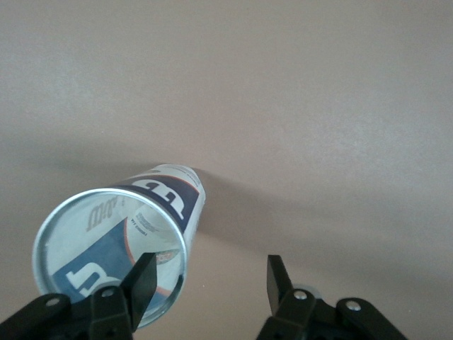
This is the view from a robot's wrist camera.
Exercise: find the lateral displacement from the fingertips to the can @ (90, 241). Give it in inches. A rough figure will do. Left 3in.
